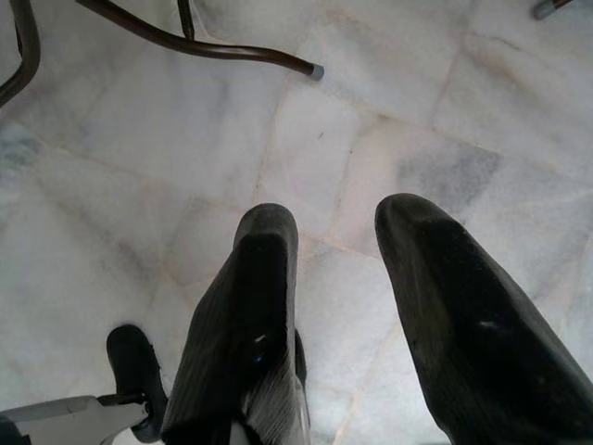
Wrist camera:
Could you tell me how far apart the spot at pixel [489, 199] and the spot at pixel [140, 246] really are in cm?
My estimate is 62.9 cm.
Quick one: depth of the spot at pixel [489, 199] in cm?
It's about 66.4 cm away.
Guess how far the spot at pixel [144, 234] is from the lens. [cm]
66.5 cm or so.
